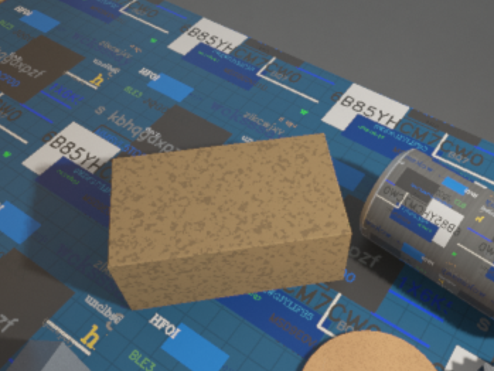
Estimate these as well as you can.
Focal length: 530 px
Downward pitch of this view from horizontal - 53 degrees
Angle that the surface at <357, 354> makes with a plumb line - 90 degrees
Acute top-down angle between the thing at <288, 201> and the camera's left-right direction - 7 degrees
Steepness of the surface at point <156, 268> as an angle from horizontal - 89 degrees
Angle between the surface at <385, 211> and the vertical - 35 degrees
